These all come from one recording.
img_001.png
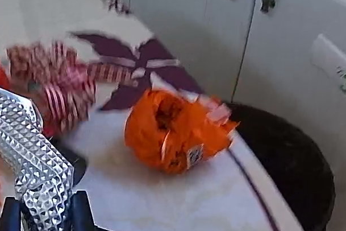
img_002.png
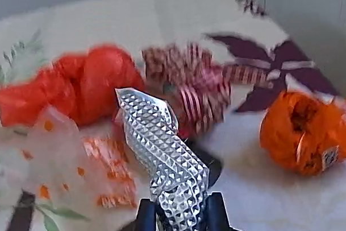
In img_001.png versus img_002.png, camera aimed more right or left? right
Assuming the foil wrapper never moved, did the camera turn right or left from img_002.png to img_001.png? right
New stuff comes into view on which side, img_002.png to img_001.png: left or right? right
